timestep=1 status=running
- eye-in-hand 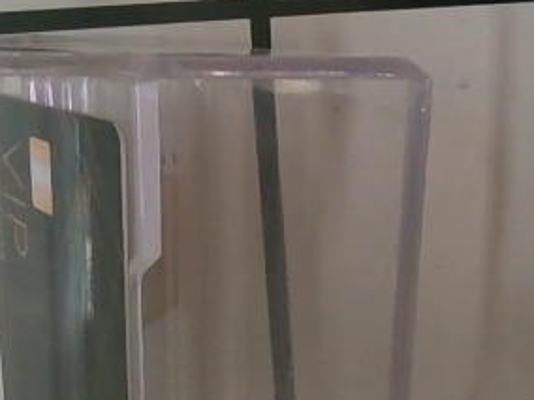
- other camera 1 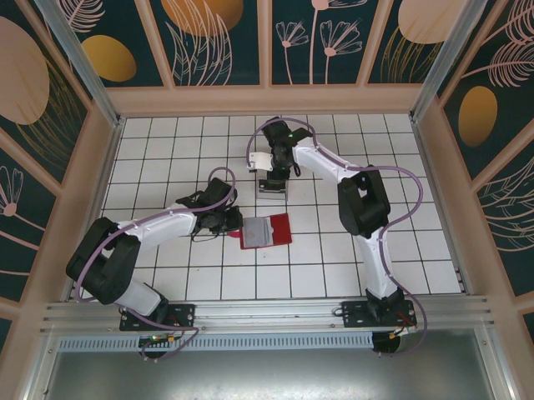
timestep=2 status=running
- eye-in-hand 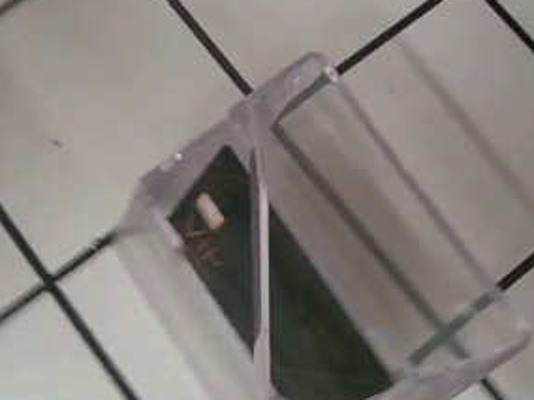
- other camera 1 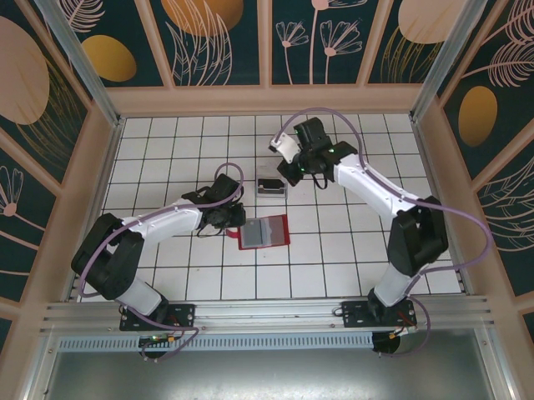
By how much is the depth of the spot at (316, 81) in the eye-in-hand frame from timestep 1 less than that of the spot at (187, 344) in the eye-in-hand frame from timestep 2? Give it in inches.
4.3 in.

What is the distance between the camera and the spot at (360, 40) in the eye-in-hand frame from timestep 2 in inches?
Approx. 11.3 in.

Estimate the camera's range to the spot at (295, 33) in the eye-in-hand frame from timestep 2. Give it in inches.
Approx. 11.3 in.

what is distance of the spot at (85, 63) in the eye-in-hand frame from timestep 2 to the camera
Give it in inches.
Approx. 11.1 in.

